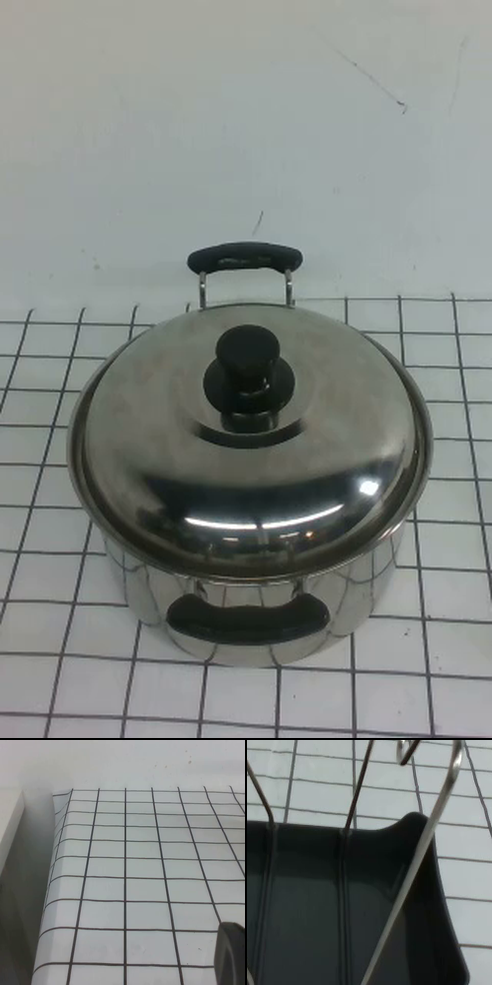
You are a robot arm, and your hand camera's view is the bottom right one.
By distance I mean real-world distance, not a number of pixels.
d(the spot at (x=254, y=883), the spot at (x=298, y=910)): 34 millimetres
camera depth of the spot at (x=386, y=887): 373 millimetres
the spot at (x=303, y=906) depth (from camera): 348 millimetres
